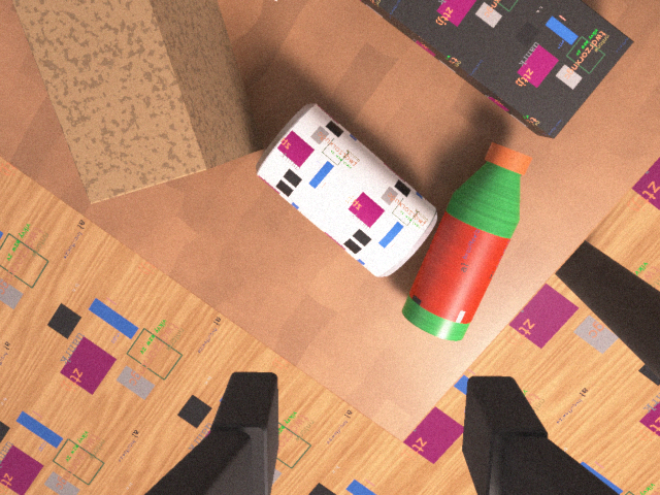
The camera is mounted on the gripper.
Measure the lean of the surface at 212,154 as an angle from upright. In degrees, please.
0°
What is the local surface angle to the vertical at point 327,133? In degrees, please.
41°
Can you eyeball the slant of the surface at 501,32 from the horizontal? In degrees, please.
0°
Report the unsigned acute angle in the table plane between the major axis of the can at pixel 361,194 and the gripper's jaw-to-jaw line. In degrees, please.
40°
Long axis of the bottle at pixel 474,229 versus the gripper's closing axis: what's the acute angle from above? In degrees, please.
70°
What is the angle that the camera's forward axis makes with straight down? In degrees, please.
15°
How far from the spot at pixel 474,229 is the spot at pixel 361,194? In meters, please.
0.083 m
